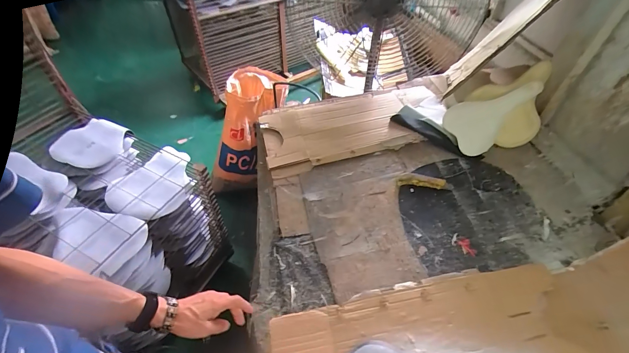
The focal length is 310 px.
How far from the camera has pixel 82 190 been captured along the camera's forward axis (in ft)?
3.562

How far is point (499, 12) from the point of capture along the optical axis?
1.453m

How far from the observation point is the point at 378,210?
811 millimetres

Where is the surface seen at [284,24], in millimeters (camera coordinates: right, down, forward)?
(-221, -1131, 2301)

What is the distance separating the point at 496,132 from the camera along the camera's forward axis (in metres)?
0.893

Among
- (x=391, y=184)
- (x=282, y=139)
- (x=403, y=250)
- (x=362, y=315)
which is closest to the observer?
(x=362, y=315)

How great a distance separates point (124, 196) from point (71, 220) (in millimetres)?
159

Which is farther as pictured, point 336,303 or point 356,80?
point 356,80

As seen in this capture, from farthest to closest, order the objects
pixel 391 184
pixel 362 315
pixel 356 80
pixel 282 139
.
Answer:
pixel 356 80 → pixel 282 139 → pixel 391 184 → pixel 362 315

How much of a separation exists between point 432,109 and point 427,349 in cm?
72.5

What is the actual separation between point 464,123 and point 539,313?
525 millimetres

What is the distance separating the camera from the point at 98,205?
1.127m

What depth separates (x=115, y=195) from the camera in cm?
98.7

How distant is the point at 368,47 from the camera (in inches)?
56.02

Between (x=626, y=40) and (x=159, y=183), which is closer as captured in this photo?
(x=626, y=40)

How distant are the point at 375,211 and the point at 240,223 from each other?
1156 millimetres

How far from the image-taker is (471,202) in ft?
2.702

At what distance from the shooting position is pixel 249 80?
1642 mm

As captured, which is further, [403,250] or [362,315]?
[403,250]

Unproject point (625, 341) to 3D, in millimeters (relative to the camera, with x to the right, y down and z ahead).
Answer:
(605, 320, 603)

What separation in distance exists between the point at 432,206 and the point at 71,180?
1.159 meters

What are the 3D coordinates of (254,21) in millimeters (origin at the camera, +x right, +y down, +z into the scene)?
(-472, -1223, 2451)

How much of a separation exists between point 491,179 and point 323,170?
0.473m
